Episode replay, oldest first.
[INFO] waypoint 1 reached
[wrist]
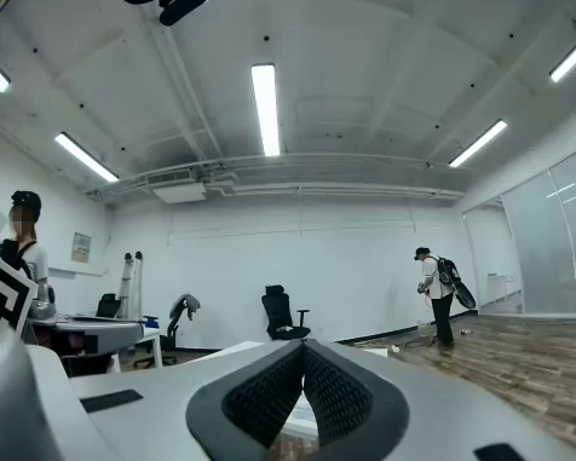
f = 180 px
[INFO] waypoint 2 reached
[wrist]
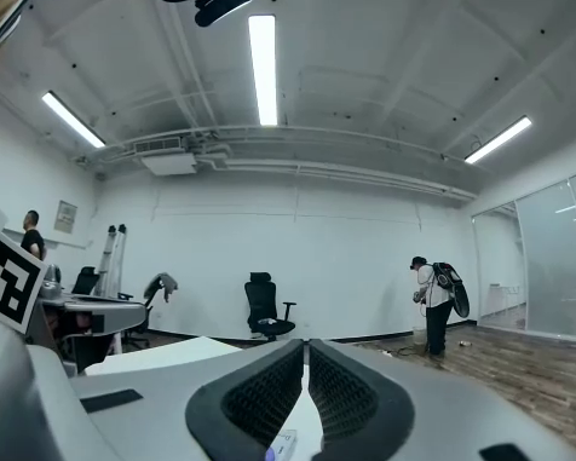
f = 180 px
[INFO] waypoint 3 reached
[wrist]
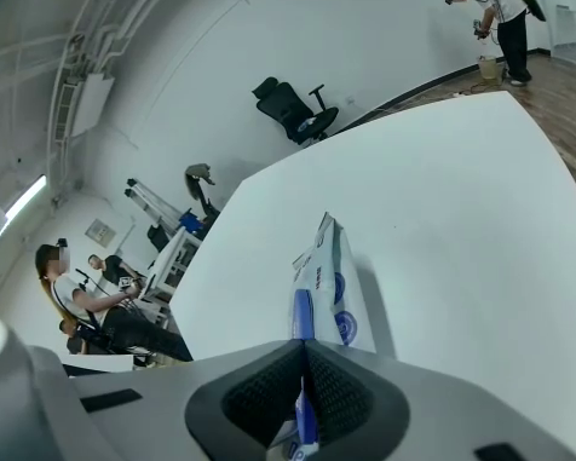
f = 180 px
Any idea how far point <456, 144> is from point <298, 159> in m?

0.40

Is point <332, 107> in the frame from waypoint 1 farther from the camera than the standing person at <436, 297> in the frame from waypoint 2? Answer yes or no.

yes

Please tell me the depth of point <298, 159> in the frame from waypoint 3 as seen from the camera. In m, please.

0.53

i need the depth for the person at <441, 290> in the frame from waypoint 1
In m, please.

2.01

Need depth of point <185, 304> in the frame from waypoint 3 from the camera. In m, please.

0.48

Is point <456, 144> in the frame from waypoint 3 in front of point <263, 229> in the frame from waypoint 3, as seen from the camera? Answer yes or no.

yes

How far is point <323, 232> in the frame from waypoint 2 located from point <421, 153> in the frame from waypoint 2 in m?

2.47

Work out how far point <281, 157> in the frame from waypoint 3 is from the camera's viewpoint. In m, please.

2.57

